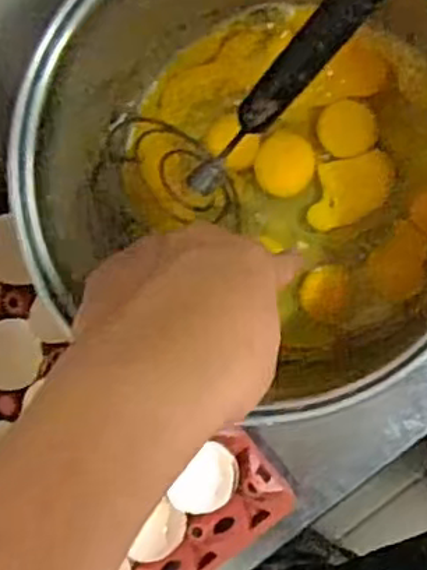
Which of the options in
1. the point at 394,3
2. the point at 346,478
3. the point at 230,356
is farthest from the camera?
the point at 346,478

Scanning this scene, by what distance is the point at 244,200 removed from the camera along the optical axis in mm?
516

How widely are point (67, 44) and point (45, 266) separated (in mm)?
110

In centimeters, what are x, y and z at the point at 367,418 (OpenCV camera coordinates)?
(10.4, 9.0, 54.0)

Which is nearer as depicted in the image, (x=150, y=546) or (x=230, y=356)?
(x=230, y=356)

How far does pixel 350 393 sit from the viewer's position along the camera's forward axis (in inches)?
15.12

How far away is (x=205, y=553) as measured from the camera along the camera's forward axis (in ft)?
1.78

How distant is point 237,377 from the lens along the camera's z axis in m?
0.34

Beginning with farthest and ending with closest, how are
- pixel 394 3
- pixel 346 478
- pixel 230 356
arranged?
pixel 346 478 > pixel 394 3 > pixel 230 356

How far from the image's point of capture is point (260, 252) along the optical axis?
0.39 m

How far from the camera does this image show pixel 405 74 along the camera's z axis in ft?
1.58

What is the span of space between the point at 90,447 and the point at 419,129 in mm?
295

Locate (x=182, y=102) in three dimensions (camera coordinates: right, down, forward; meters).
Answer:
(-0.019, -0.115, 0.517)

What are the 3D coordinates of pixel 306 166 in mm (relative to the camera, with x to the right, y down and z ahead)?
(59, -74, 506)

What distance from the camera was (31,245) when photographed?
16.44 inches

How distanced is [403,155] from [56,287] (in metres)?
0.22

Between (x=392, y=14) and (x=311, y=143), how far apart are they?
9.0 centimetres

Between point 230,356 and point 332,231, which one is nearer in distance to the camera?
point 230,356

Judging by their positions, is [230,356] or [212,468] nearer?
[230,356]

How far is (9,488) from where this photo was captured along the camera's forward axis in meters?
0.29

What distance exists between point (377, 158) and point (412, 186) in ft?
0.09

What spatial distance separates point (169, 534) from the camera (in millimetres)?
528

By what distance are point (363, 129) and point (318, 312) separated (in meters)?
0.12
